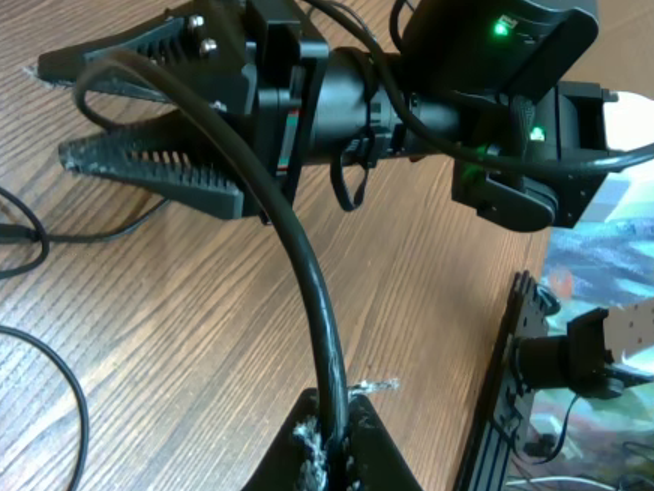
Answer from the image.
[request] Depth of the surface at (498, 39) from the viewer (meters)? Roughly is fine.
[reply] Around 0.20 meters
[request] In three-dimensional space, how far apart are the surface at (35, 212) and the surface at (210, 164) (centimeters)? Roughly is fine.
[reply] Around 16 centimeters
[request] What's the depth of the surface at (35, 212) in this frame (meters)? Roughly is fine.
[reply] Around 0.32 meters
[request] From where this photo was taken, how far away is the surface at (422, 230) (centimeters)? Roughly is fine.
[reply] Around 59 centimeters
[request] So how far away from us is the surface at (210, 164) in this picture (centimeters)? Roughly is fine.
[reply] Around 23 centimeters
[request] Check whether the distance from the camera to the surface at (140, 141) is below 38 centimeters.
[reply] Yes
